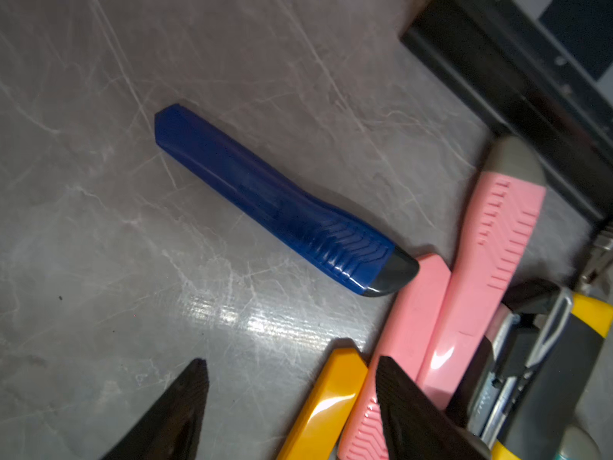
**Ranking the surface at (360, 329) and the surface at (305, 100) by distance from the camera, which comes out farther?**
The surface at (360, 329)

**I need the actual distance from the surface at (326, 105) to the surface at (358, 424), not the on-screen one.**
~7 in

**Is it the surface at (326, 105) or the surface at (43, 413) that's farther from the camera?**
The surface at (43, 413)

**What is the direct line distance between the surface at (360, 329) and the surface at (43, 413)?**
~8 in

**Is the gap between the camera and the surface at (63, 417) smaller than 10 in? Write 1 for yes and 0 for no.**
1

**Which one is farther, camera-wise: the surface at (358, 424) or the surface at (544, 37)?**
The surface at (358, 424)

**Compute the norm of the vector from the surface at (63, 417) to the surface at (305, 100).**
~9 in

